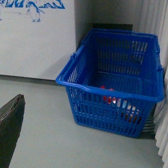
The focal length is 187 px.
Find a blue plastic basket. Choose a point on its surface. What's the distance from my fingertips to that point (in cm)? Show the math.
Where the fingertips would meet: at (98, 102), depth ~ 10.0 cm
Blue plastic basket: at (116, 81), depth ~ 95.9 cm
Ahead = object depth - fingertip depth = 95.9 - 10.0 = 85.9 cm
Right of the fingertips ~ 16.1 cm
Down from the fingertips ~ 8.7 cm
Total distance = sqrt(ahead**2 + right**2 + down**2) = sqrt(85.9**2 + 16.1**2 + 8.7**2) = 87.8 cm
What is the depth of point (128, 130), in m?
0.693
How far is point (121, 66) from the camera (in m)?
0.986
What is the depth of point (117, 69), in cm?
99.9
